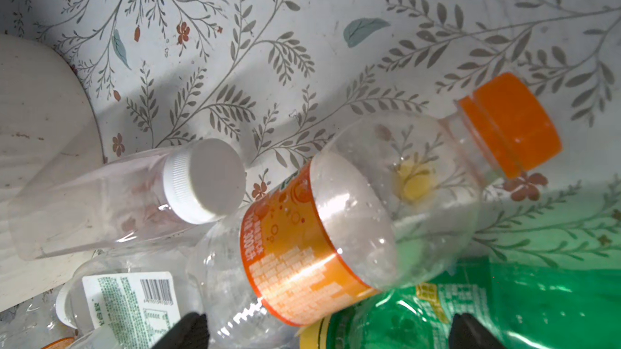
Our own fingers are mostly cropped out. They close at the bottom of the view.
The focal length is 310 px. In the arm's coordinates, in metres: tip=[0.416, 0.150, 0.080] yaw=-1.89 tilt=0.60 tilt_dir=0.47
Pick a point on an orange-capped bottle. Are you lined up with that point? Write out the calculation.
Orange-capped bottle: at (334, 217)
Spot straight below the gripper: (356, 301)
Error right in the picture: about -0.006 m
Error up in the picture: about 0.030 m
Picture right, in the arm's axes = (cos(yaw), sin(yaw)) = (cos(-1.89), sin(-1.89)) = (-0.314, -0.949)
Picture up, in the arm's axes = (-sin(yaw), cos(yaw)) = (0.949, -0.314)
Move = error right * picture right + error up * picture up = -0.006 * (-0.314, -0.949) + 0.030 * (0.949, -0.314) = (0.030, -0.004) m
New position = tip + move = (0.416, 0.150) + (0.030, -0.004) = (0.446, 0.146) m
Distance to move = sqrt(0.030^2 + (-0.004)^2) = 0.030 m
Lined up (within 0.02 m)? 0.030 >= 0.02, so no
